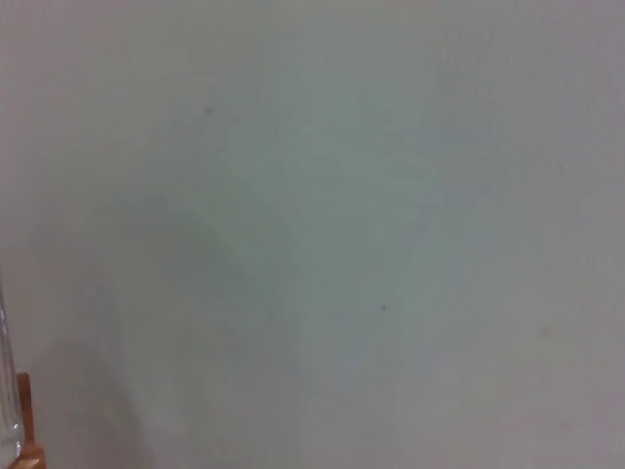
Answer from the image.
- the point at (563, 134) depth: 0.351 meters.
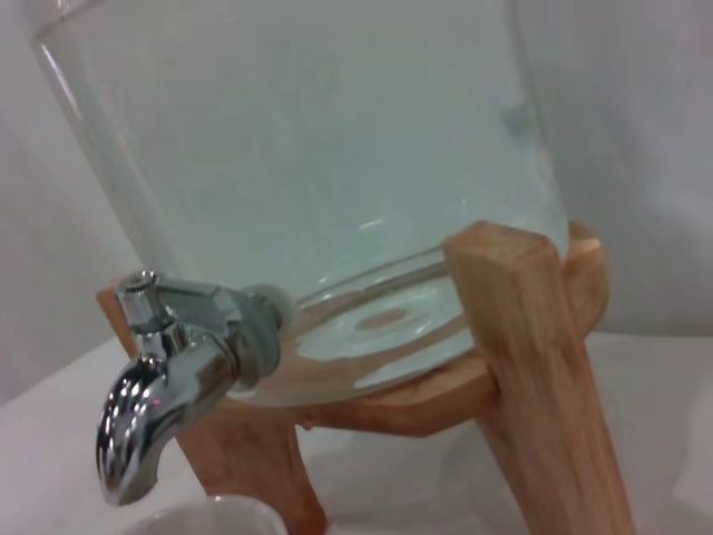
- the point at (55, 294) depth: 0.762 meters.
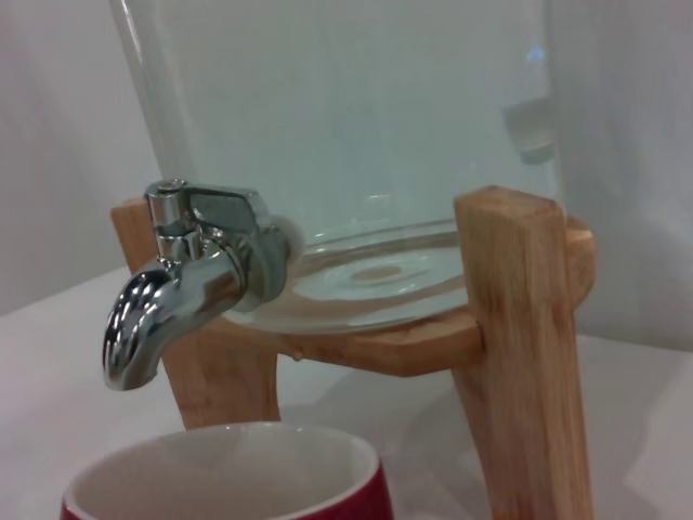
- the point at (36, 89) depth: 0.700 meters.
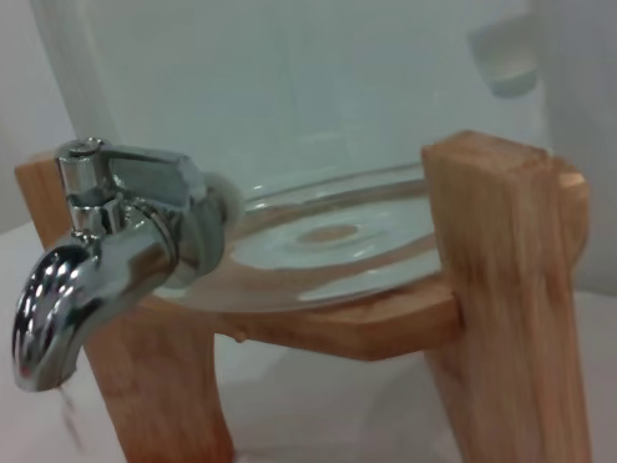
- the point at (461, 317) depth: 0.205 meters.
